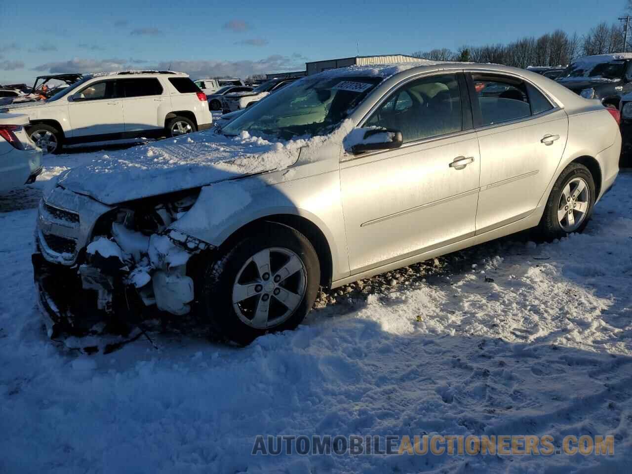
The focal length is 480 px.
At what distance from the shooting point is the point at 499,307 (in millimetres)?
3451

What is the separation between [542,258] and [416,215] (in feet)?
4.99

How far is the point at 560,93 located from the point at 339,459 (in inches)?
153

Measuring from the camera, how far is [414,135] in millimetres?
3533

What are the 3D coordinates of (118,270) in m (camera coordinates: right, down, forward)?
(-1.09, 0.19, 2.68)

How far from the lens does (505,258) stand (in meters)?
4.36

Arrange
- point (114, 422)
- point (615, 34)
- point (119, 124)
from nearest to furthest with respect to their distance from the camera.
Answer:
point (114, 422) < point (119, 124) < point (615, 34)

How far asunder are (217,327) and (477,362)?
5.02ft

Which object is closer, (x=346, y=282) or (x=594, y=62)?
(x=346, y=282)

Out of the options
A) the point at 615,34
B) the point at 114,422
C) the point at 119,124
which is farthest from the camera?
the point at 615,34

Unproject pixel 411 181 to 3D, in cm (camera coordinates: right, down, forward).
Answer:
(67, -39, 340)

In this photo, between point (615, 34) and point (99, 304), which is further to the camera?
point (615, 34)

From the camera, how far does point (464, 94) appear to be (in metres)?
3.84

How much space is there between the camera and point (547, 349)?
288 centimetres

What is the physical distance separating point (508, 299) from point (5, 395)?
325 cm

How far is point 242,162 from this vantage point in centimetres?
299

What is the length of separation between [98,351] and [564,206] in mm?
4054

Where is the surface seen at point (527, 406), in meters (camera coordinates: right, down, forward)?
(1.05, 0.84, 2.39)

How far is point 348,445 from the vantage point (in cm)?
220

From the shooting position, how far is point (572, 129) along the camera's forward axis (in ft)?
14.1

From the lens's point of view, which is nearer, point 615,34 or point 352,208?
point 352,208

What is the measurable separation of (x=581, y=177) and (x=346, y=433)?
3.53 meters

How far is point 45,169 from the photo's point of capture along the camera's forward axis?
8766 millimetres
